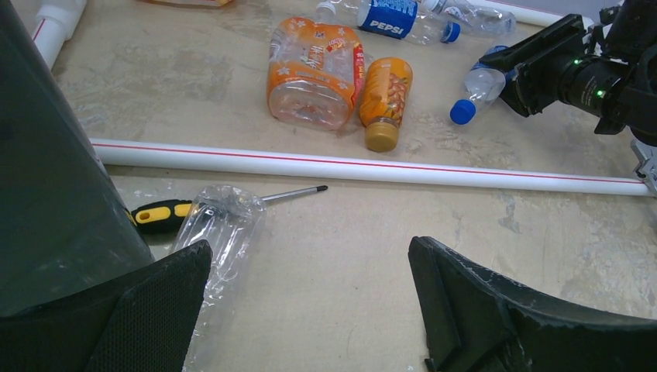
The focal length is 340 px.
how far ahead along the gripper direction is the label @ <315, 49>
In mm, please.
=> Something like 331 millimetres.
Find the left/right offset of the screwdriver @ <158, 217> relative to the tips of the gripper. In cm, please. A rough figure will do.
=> 15 centimetres to the left or so.
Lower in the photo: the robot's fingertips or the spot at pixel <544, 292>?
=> The spot at pixel <544, 292> is lower in the photo.
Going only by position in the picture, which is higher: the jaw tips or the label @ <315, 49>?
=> In the picture, the label @ <315, 49> appears higher than the jaw tips.
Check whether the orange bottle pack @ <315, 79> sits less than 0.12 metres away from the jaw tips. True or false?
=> false
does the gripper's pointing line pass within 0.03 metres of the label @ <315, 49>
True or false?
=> false
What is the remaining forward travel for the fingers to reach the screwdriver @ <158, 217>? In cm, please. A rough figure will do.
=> That'd be 10 centimetres.
